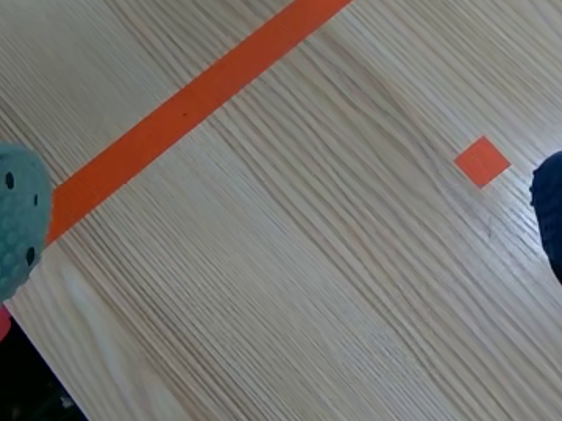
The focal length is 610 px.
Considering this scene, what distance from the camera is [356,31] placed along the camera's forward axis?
30.5cm

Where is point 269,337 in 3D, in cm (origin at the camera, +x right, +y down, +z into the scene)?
(-0.5, 5.7, 28.3)

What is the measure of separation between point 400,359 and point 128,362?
12.1cm

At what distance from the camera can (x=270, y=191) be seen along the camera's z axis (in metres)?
0.295

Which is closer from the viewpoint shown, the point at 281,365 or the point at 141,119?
the point at 281,365

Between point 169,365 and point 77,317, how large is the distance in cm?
4.8

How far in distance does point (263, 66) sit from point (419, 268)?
4.97 inches

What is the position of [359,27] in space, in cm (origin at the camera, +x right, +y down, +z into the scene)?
(4.0, -9.4, 30.6)

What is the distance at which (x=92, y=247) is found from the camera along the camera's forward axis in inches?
11.77

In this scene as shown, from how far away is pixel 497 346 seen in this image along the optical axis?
0.890 feet

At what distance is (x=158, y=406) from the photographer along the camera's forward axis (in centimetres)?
28.2

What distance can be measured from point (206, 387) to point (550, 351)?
0.154 m

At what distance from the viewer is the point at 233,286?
0.289 meters

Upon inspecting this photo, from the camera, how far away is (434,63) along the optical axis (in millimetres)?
298

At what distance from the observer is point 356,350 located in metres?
0.278

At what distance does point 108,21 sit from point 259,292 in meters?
0.161

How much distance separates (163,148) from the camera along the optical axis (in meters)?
0.304

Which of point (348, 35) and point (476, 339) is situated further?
point (348, 35)

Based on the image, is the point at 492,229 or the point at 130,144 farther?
the point at 130,144

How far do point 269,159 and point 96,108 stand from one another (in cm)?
9.1

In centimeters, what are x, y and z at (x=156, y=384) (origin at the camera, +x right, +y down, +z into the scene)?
(-5.4, 7.6, 28.4)
